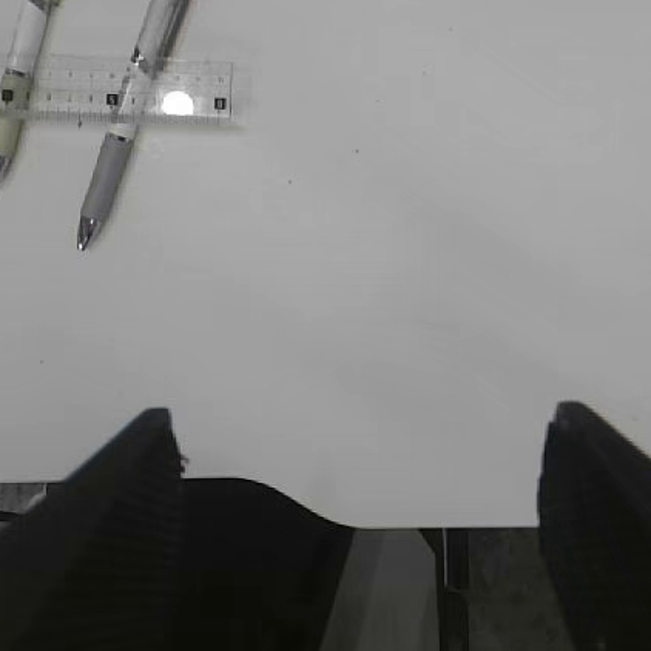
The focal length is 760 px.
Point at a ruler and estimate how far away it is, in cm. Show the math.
Location: (77, 90)
Edges: (62, 120), (64, 55)
Size in pixels = sqrt((64 - 62)^2 + (120 - 55)^2) = 65 px
Real size: about 3.0 cm
Distance = focal length * real size / size in pixels = 760 * 3.0 / 65 = 35.1 cm
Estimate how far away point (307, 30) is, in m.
0.34
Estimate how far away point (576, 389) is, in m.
0.33
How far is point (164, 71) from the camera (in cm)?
34.6
